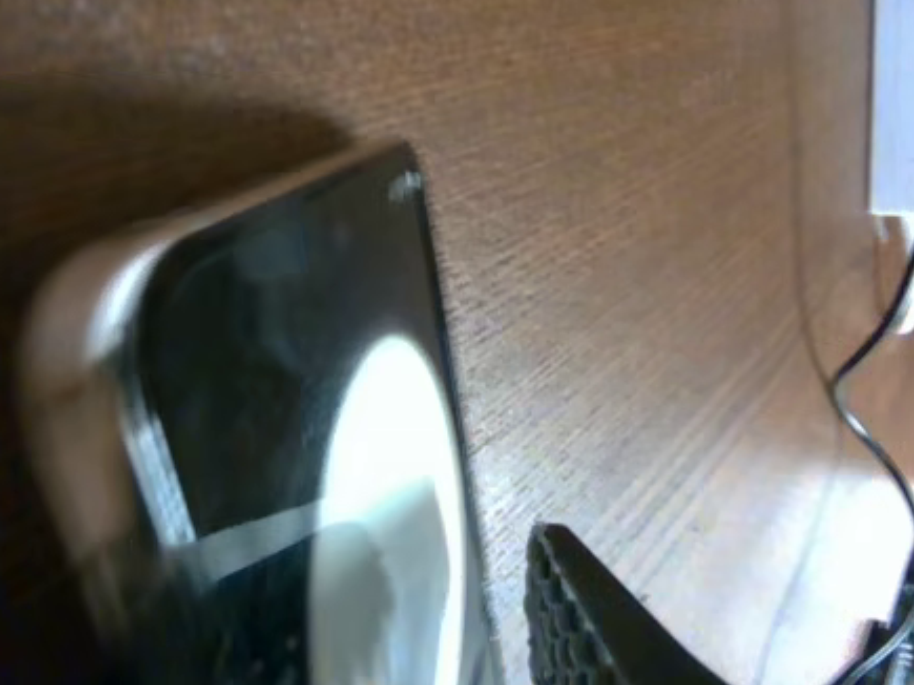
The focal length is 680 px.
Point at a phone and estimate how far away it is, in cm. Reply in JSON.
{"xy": [240, 400], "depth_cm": 7.1}
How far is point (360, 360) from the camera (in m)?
0.085
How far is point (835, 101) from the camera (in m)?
0.288
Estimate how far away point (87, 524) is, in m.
0.067
